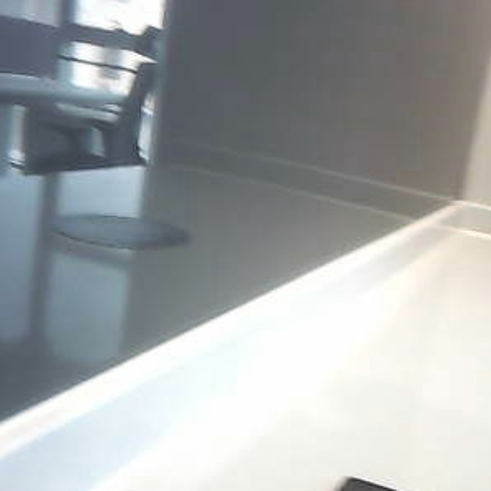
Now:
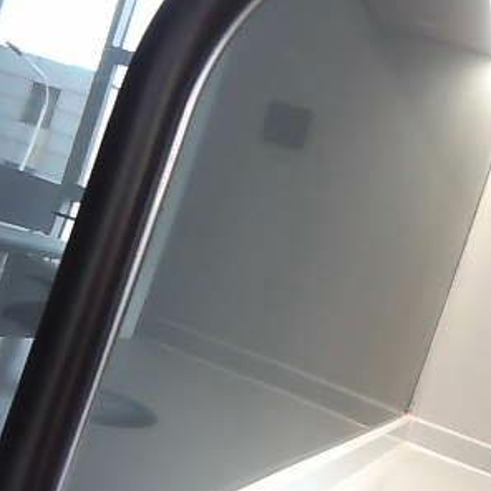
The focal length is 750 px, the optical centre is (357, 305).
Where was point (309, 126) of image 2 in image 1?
out of view
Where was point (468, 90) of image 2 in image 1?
out of view
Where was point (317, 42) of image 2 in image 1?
out of view
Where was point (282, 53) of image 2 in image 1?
out of view
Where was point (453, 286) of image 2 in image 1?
out of view
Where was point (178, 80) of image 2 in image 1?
out of view
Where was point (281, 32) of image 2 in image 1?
out of view
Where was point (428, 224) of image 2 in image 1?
out of view
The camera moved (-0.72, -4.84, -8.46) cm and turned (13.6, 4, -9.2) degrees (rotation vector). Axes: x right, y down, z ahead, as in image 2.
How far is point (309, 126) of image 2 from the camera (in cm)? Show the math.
In image 1: out of view, so can't triangulate
Estimated depth ≈ 61.6 cm
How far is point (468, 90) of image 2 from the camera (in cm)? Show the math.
In image 1: out of view, so can't triangulate
Estimated depth ≈ 103.8 cm
